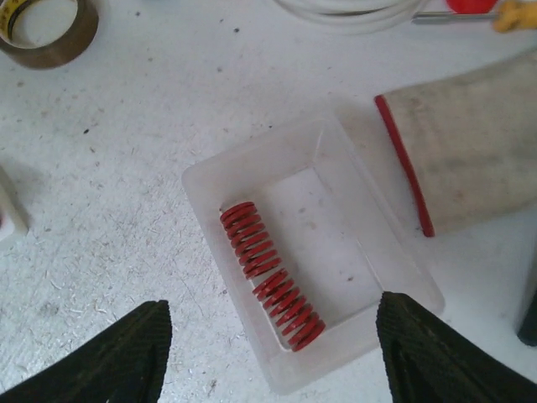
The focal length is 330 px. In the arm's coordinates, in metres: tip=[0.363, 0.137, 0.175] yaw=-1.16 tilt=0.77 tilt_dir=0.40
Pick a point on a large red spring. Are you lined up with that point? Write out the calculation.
Large red spring: pixel (282, 300)
Where the gripper would land if lowered straight down: (271, 305)
Gap right in the image ≈ 0.007 m
Gap up in the image ≈ 0.004 m
Image right, in the arm's axes = (cos(yaw), sin(yaw)) = (cos(-1.16), sin(-1.16)) = (0.399, -0.917)
Image up, in the arm's axes = (-sin(yaw), cos(yaw)) = (0.917, 0.399)
Move = gap right · image right + gap up · image up = 0.007 · (0.399, -0.917) + 0.004 · (0.917, 0.399) = (0.006, -0.005) m
Goal = tip + move = (0.363, 0.137) + (0.006, -0.005) = (0.369, 0.132) m
Length of the move = √(0.006² + (-0.005)²) = 0.008 m
Lined up (within 0.02 m)? 0.008 < 0.02, so yes
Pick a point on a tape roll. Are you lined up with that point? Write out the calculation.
Tape roll: pixel (56, 54)
Where the gripper would land if lowered straight down: (271, 305)
Gap right in the image ≈ -0.202 m
Gap up in the image ≈ 0.227 m
Image right, in the arm's axes = (cos(yaw), sin(yaw)) = (cos(-1.16), sin(-1.16)) = (0.399, -0.917)
Image up, in the arm's axes = (-sin(yaw), cos(yaw)) = (0.917, 0.399)
Move = gap right · image right + gap up · image up = -0.202 · (0.399, -0.917) + 0.227 · (0.917, 0.399) = (0.128, 0.276) m
Goal = tip + move = (0.363, 0.137) + (0.128, 0.276) = (0.491, 0.413) m
Length of the move = √(0.128² + 0.276²) = 0.304 m
Lined up (within 0.02 m)? 0.304 ≥ 0.02, so no
